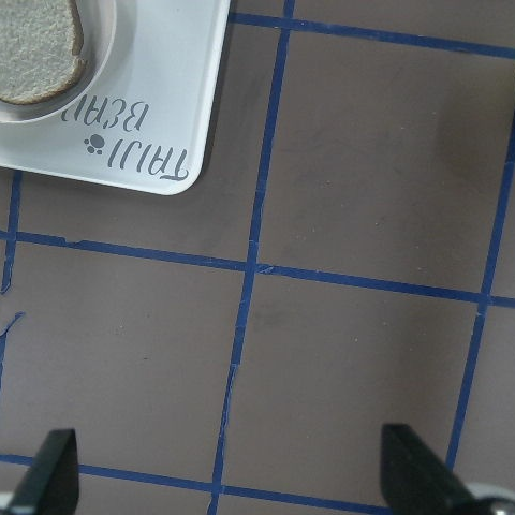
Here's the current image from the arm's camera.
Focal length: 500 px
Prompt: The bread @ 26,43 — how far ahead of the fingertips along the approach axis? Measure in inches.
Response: Something like 12.9 inches.

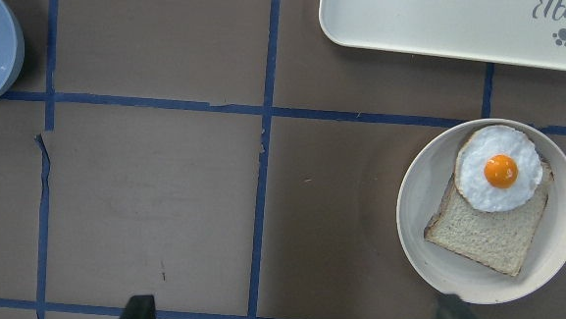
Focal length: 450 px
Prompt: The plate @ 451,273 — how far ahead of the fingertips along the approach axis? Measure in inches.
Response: Something like 13.0 inches.

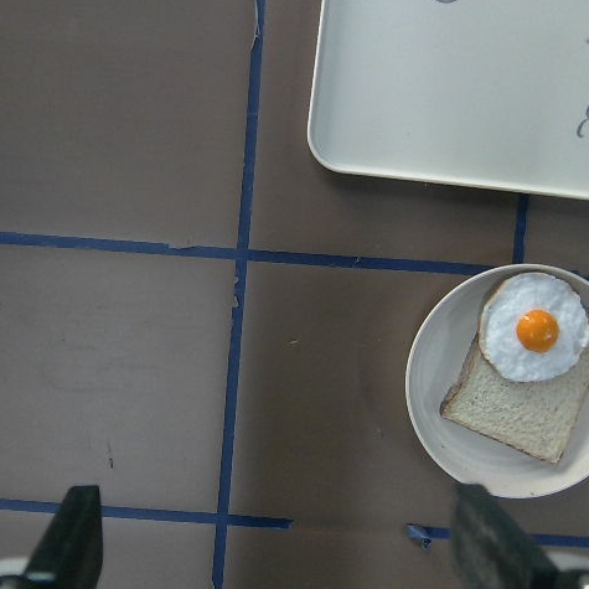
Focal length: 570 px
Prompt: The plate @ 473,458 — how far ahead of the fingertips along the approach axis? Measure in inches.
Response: Something like 13.0 inches.

